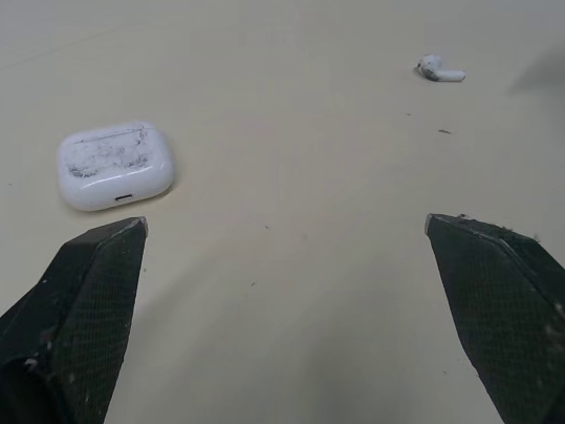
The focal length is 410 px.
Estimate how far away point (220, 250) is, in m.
0.194
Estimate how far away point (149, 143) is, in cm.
20.3
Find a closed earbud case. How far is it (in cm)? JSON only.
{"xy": [114, 165], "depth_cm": 19.1}
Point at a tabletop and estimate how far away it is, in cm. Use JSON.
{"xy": [288, 258], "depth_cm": 18.6}
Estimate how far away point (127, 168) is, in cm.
19.1
